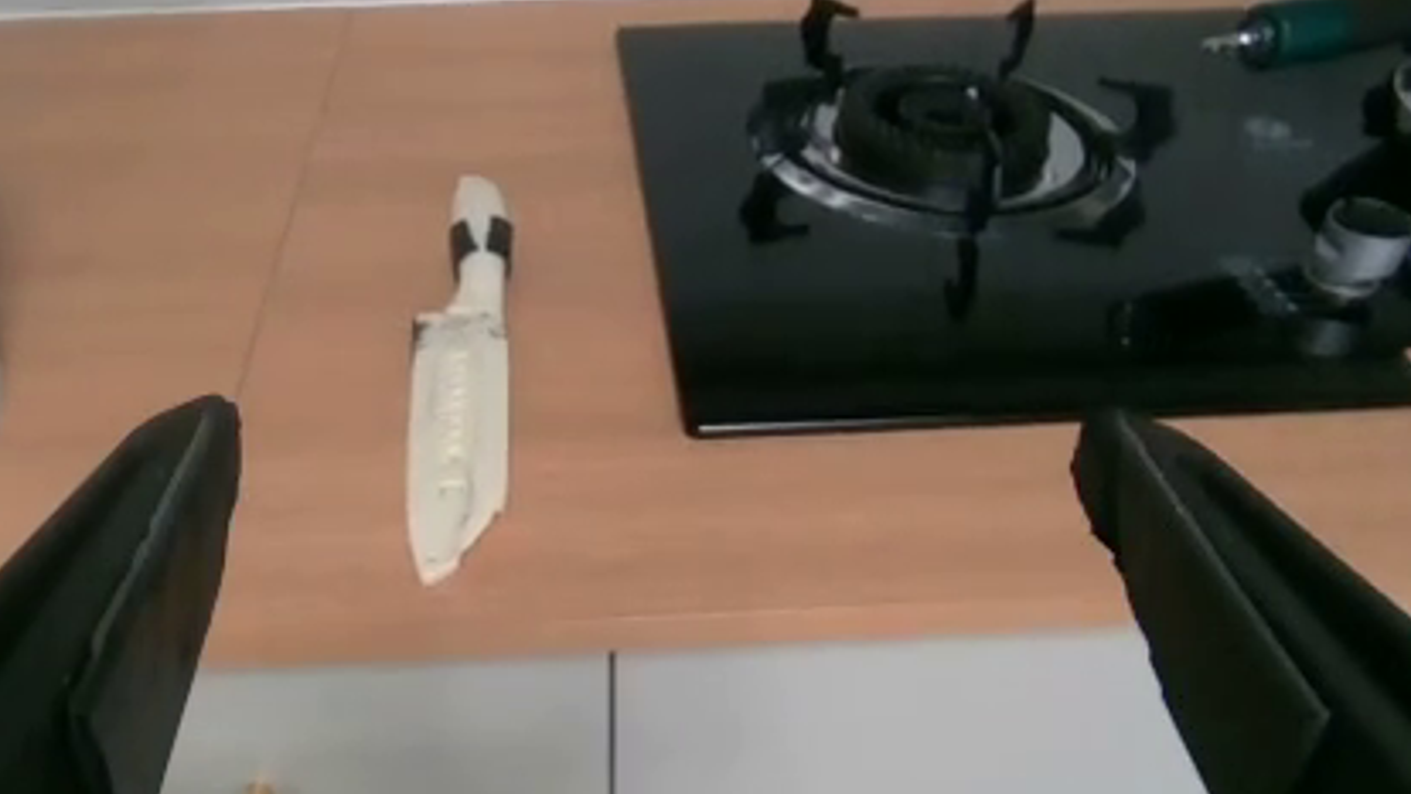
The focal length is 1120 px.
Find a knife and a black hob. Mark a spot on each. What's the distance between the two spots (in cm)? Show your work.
Knife: pixel (458, 379), depth ≈ 47.3 cm
Black hob: pixel (993, 209), depth ≈ 59.4 cm
Offset in the image plane ≈ 28.8 cm
Depth offset = 59.4 - 47.3 = 12.1 cm
Distance = sqrt(offset in the image plane^2 + depth offset^2) = sqrt(28.8^2 + 12.1^2) = 31.2 cm
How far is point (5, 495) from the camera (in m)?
0.44
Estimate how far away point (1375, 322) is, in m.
0.53
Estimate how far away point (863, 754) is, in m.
0.54
